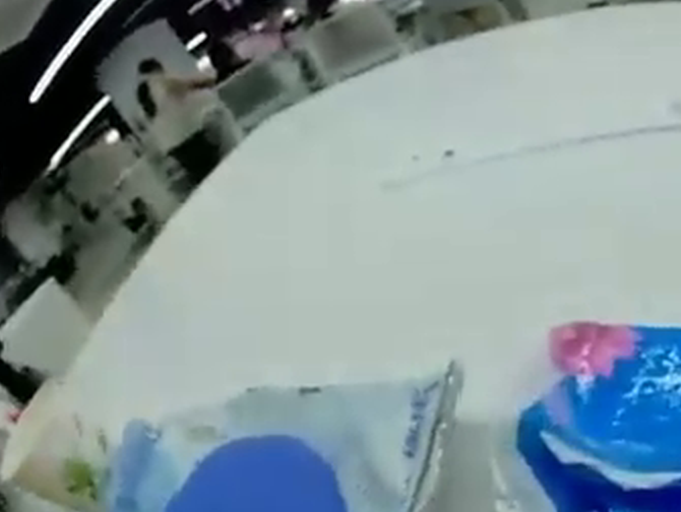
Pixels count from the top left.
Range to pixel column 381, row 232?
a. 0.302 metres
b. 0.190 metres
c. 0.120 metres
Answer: a.
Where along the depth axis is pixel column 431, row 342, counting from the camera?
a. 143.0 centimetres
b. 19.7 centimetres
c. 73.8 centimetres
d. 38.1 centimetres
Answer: b.
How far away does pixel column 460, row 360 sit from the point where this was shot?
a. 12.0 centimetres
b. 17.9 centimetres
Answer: b.
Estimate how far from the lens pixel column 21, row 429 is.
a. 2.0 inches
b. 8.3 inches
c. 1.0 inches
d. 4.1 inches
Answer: b.
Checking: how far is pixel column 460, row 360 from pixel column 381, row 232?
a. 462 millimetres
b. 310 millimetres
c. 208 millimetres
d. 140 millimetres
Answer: d.
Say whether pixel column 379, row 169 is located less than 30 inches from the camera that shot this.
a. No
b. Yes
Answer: b.
